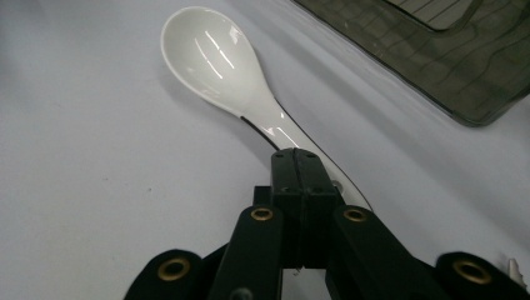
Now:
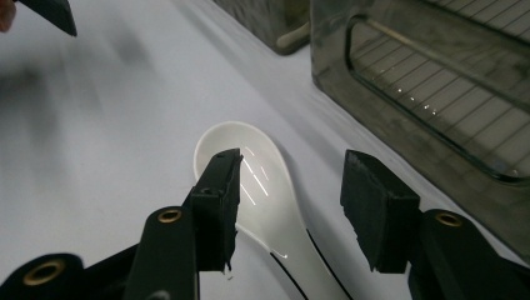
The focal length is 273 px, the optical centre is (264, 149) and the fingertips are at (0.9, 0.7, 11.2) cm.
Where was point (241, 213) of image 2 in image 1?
[205, 84]
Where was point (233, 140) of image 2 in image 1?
[198, 28]
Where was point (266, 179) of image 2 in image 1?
[233, 55]
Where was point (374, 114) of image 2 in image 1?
[334, 12]
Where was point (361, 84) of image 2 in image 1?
out of view
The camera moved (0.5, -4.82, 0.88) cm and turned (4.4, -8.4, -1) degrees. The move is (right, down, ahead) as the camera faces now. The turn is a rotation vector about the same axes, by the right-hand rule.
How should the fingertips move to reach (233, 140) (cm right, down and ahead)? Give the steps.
In image 1: (198, 28)
Lens distortion: small
Corrected for the turn = (198, 28) rotated by (-4.4, 8.4, 1) degrees = (242, 54)
Disparity in y = 54 - 140 = -86 px
Pixels from centre = 54 - 149 = -95 px
Depth = (focal length · move down - pixels from centre · move ahead) / disparity = (273 · (-4.82) - (-95) · 0.88) / (-86) = (-1315.86 - (-83.6)) / (-86) = -1232.26 / (-86) = 14.3 cm
Right of the camera = (x - centre x) · depth / focal length = (233 - 264) · 14.3 / 273 = -1.6 cm
Down from the camera = (y - centre y) · depth / focal length = (140 - 149) · 14.3 / 273 = -0.5 cm
From the fingertips = (right, down, depth) - fingertips = (-1.6, -0.5, 14.3) - (0.9, 0.7, 11.2) = (-2.5, -1.2, 3.1) cm
Would the fingertips close on that exact spot? no
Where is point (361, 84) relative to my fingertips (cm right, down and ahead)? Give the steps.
In image 1: out of view, so can't triangulate
Estimated depth ≈ 13.1 cm
Right of the camera = (x - centre x) · depth / focal length = (361 - 264) · 13.1 / 273 = 4.7 cm
Down from the camera = (y - centre y) · depth / focal length = (84 - 149) · 13.1 / 273 = -3.1 cm
From the fingertips = (right, down, depth) - fingertips = (4.7, -3.1, 13.1) - (0.9, 0.7, 11.2) = (3.8, -3.8, 1.9) cm
Would the fingertips close on that exact spot? no
